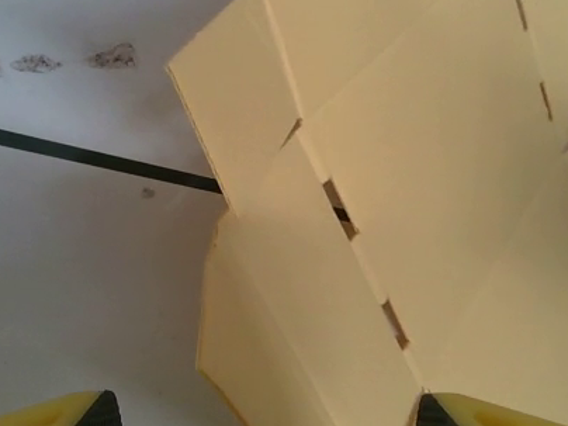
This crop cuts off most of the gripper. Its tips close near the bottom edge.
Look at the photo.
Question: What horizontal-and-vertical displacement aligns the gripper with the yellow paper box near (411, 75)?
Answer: 4.7cm right and 3.3cm up.

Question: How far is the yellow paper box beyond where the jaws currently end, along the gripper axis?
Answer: 11.4cm.

